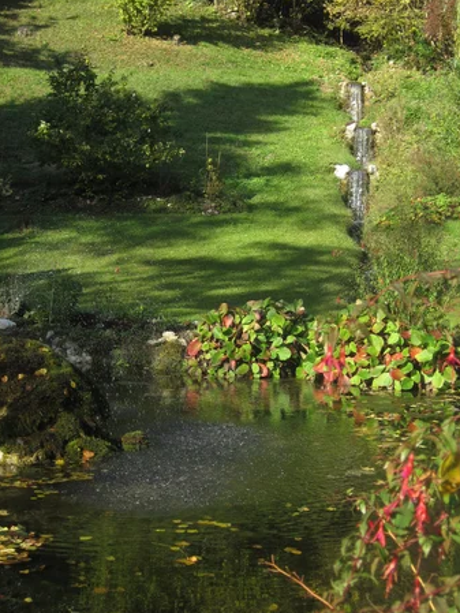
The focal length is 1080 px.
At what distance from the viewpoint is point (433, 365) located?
12657 mm

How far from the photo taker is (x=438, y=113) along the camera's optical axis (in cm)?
2740

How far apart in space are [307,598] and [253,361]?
7.46 meters

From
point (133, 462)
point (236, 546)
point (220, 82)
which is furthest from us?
point (220, 82)

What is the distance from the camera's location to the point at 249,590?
626 centimetres

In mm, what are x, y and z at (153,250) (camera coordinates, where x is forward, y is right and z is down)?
(20239, -1429, -1047)

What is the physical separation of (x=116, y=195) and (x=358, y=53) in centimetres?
1798

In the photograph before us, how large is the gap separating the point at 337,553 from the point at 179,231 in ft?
49.1

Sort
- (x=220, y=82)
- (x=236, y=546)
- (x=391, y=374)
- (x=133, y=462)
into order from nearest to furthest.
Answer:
(x=236, y=546), (x=133, y=462), (x=391, y=374), (x=220, y=82)

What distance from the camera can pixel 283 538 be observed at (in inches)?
281

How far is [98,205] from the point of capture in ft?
78.0

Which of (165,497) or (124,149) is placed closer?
(165,497)

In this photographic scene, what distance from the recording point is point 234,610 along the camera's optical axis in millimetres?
5952

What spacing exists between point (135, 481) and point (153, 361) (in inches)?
215

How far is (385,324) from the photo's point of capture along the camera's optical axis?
12967 millimetres

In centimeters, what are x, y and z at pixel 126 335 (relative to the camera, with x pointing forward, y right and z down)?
(1439, -138, 38)

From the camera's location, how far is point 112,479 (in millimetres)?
8494

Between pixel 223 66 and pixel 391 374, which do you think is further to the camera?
pixel 223 66

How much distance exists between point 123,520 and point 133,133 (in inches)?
683

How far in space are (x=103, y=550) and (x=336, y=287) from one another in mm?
10994

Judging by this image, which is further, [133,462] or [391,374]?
[391,374]

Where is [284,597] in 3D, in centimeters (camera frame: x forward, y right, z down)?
(618, 31, 165)

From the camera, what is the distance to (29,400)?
9.13 metres
